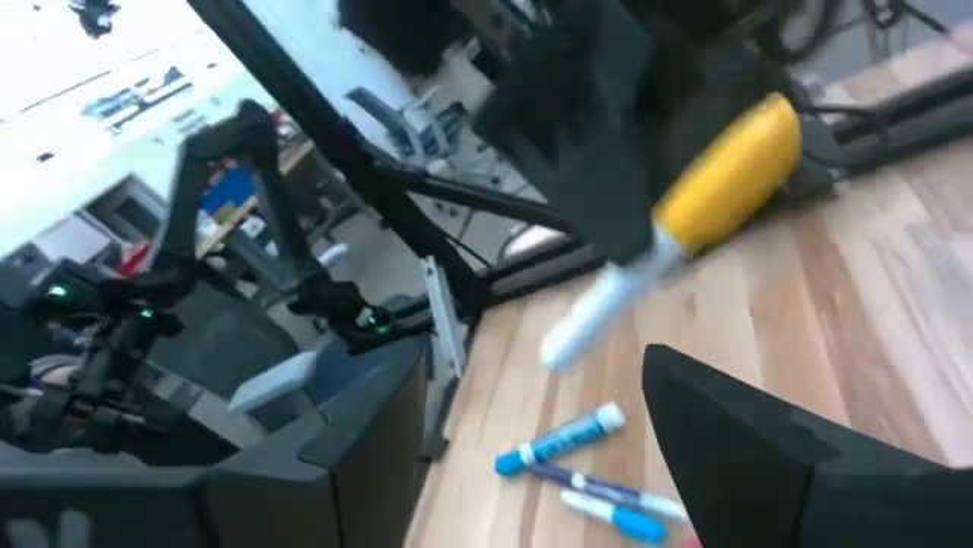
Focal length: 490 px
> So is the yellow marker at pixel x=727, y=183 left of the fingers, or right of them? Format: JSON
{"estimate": "right"}
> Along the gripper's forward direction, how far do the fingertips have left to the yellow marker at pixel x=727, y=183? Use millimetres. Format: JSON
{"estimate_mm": 21}
